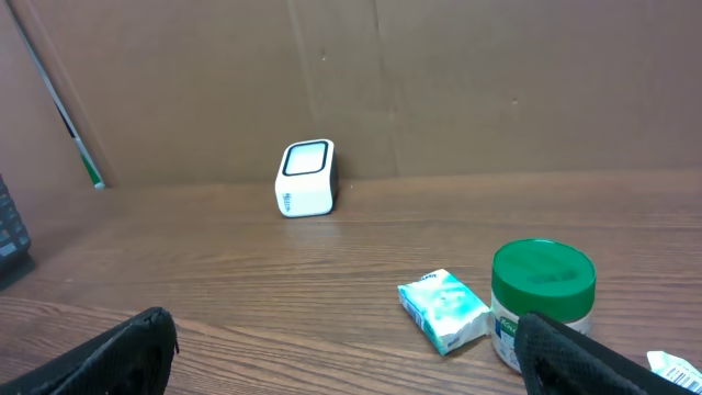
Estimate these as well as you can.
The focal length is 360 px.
how far sideways is the barcode located at 676,374 from the tool tip
[1] 19.6 centimeters to the left [2] 19.6 centimeters to the right
Answer: [2] 19.6 centimeters to the right
How far in front of the tool tip does the barcode located at 676,374 sit along the approach axis, ignoring sideways offset?
[1] 7.8 centimeters [2] 14.3 centimeters
Answer: [1] 7.8 centimeters
How far vertically does the barcode located at 676,374 sit from the gripper's forward line, in the gripper's own frame?
[1] 11.4 centimeters up [2] 11.4 centimeters down
Answer: [2] 11.4 centimeters down
